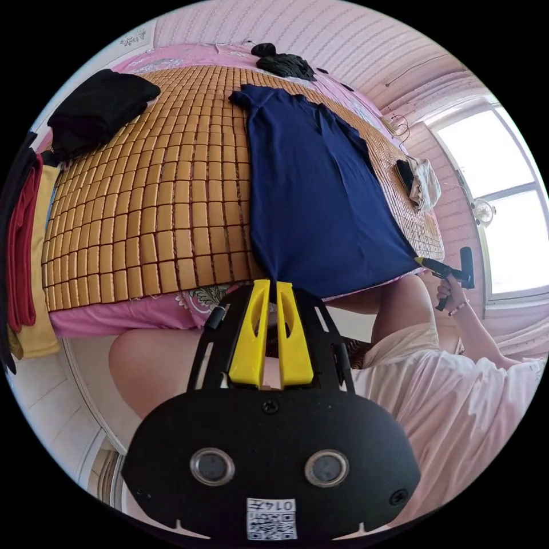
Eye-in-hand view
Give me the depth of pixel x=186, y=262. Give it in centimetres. Close to 18.0 centimetres.
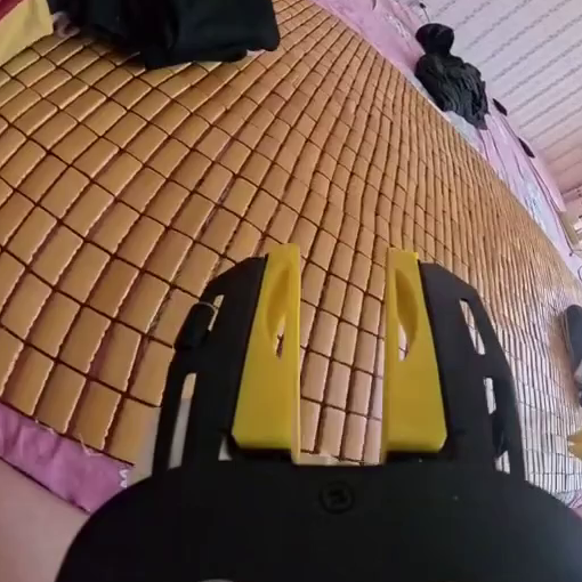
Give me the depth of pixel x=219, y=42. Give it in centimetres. Close to 24.7 centimetres.
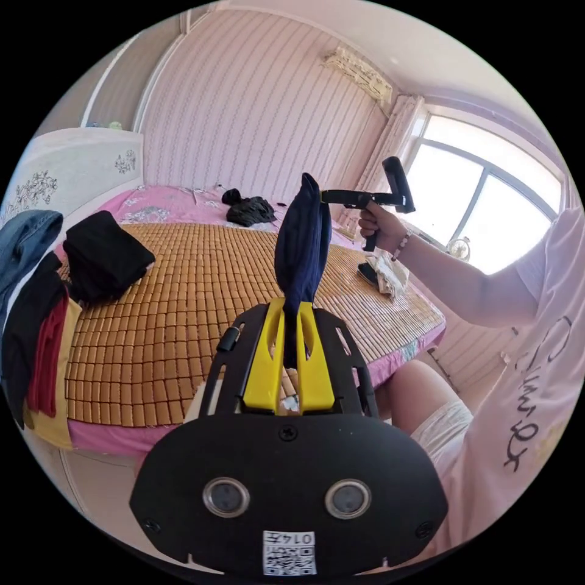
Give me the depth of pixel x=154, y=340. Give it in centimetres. Close to 26.8 centimetres.
